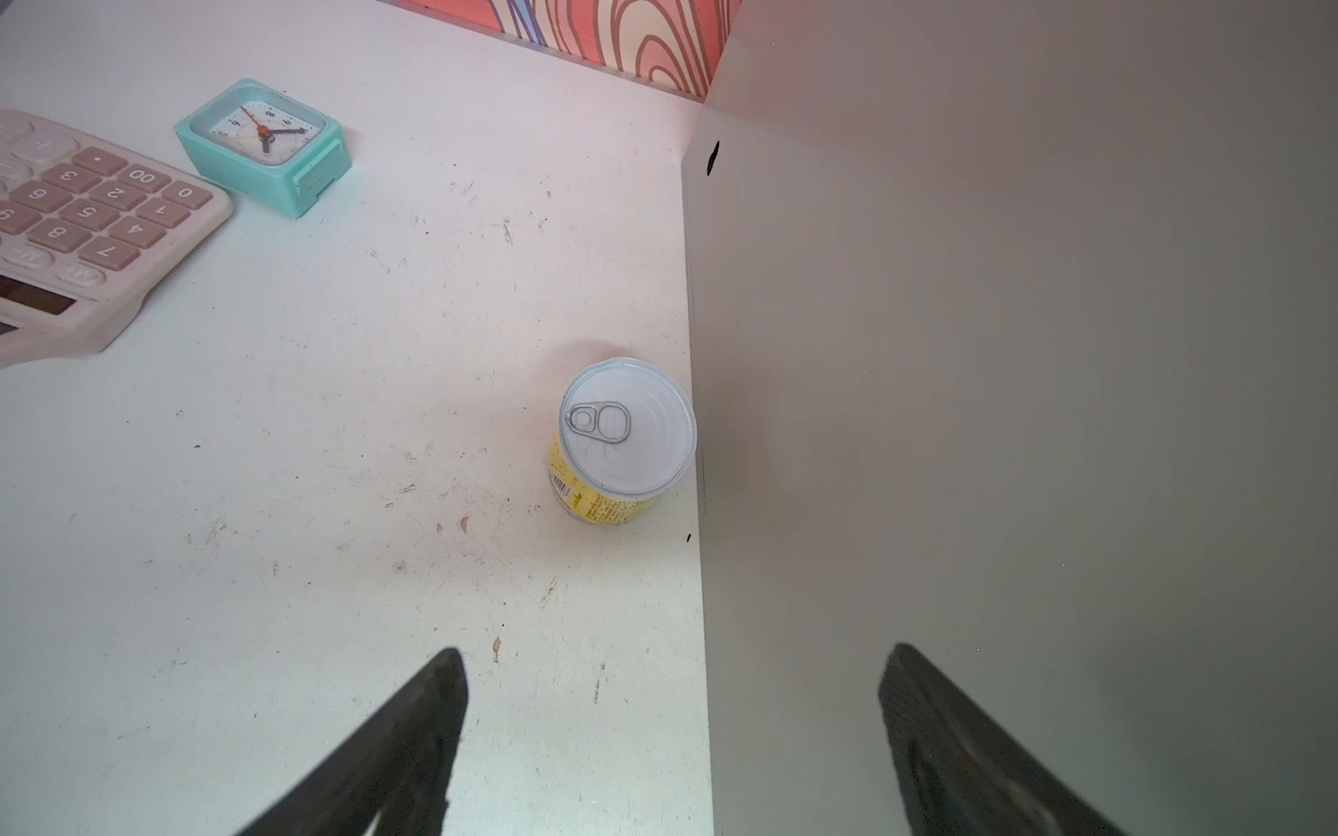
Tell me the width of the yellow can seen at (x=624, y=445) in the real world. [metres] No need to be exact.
Around 0.07 m
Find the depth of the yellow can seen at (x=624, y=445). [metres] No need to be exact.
Around 0.24 m
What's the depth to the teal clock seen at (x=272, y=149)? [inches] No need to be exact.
Around 11 in
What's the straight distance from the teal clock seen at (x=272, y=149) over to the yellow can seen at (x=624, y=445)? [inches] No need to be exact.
Around 11 in
